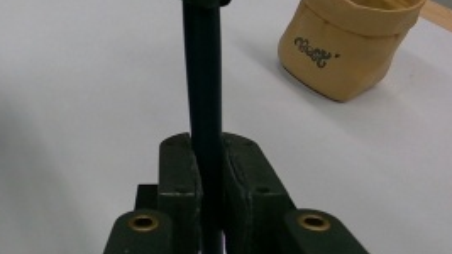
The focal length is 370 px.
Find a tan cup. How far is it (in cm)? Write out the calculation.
Position in the image: (349, 26)
Edges: (300, 4), (394, 51)
Size in the image = sqrt((394 - 300)^2 + (51 - 4)^2) = 105 px
Physical size ≈ 7.4 cm
Depth = focal length * physical size / size in the image = 370 * 7.4 / 105 = 26.1 cm
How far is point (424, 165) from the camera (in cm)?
24.1
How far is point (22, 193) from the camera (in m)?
0.219
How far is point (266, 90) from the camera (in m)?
0.291
